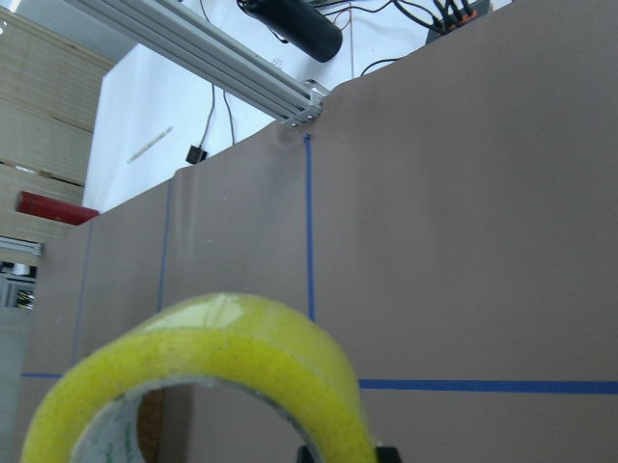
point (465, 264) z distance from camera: 47.3 centimetres.
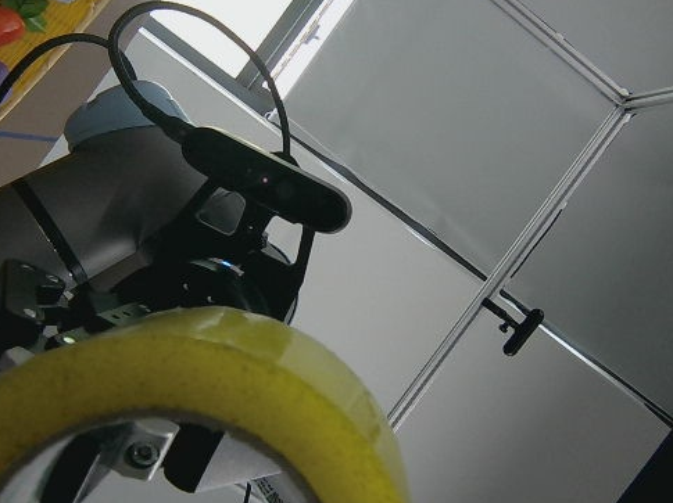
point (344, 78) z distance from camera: 255.2 centimetres.
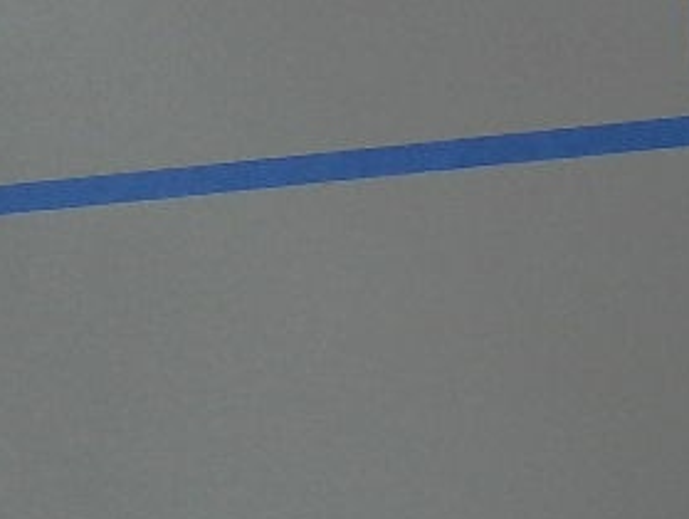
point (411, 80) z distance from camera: 38.8 centimetres.
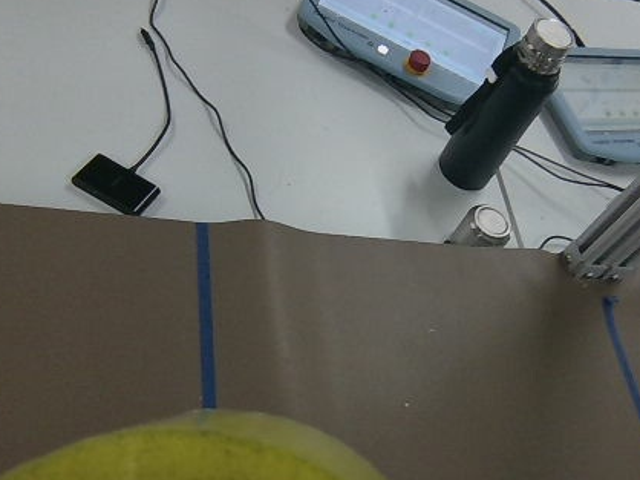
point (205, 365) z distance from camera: 53.9 centimetres.
